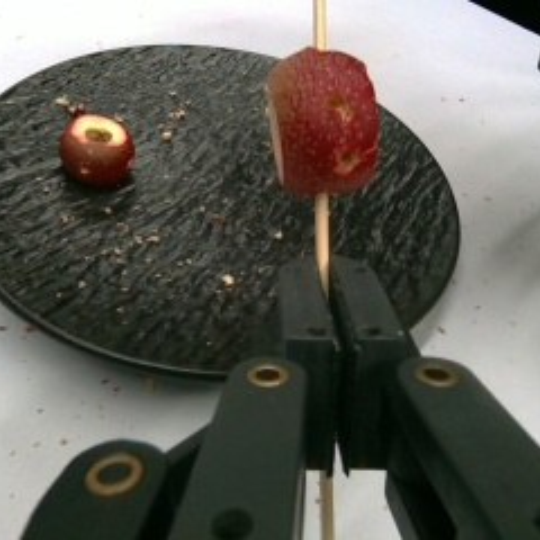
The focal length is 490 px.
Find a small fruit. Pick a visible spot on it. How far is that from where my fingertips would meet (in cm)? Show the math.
Where the fingertips would meet: at (312, 302), depth ≈ 11.4 cm
Small fruit: at (95, 147), depth ≈ 19.6 cm
Forward = object depth - fingertip depth = 19.6 - 11.4 = 8.2 cm
Right of the fingertips ≈ -8.0 cm
Down from the fingertips ≈ -5.7 cm
Total distance = √(forward² + right² + down²) = √(8.2² + (-8.0)² + (-5.7)²) = 12.8 cm
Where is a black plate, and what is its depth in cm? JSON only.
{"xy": [106, 262], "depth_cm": 17.6}
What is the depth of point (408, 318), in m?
0.172
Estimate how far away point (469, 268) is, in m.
0.227
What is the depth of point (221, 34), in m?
0.341
